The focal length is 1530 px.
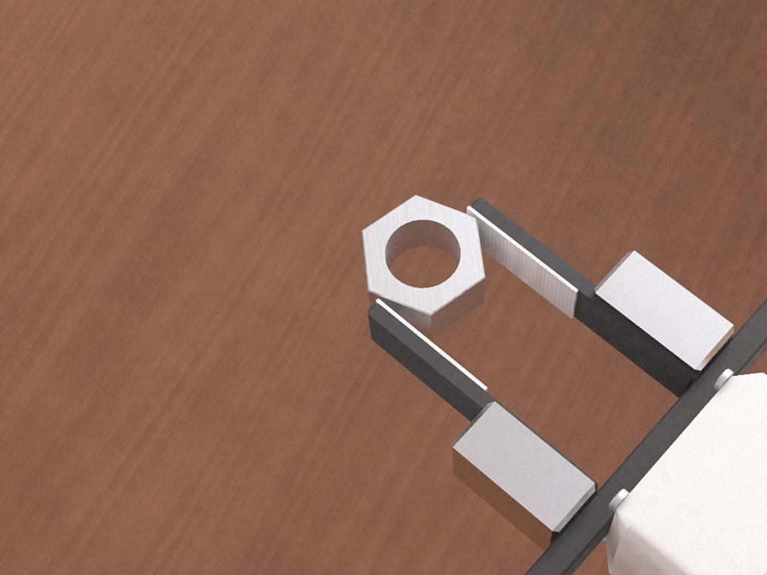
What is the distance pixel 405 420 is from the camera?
1108mm

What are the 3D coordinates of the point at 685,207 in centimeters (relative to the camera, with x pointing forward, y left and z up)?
(116.2, -23.0, 6.1)

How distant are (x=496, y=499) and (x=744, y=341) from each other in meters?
0.062

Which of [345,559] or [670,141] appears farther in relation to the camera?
[670,141]

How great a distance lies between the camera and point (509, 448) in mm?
312

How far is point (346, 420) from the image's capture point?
3.638 feet

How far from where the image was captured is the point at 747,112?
1.189m

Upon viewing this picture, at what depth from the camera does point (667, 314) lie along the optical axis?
1.059ft

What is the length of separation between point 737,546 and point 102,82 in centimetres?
98.6

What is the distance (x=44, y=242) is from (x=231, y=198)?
146 millimetres

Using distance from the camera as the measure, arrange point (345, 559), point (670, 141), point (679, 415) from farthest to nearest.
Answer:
point (670, 141)
point (345, 559)
point (679, 415)

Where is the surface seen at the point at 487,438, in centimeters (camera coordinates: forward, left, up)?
(31.4, -2.1, -3.1)

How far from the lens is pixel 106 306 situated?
1145 mm

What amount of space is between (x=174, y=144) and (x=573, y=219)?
31.4 cm

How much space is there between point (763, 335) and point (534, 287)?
0.052 metres

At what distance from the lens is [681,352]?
0.319 metres

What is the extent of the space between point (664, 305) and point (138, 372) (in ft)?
2.753

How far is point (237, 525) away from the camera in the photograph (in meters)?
1.083

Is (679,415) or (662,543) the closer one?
(662,543)

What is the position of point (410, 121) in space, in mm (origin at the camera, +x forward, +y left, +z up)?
(1194, -21, 130)

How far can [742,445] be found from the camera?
0.992 ft

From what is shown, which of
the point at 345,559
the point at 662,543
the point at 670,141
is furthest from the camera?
the point at 670,141

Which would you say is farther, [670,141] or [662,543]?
[670,141]
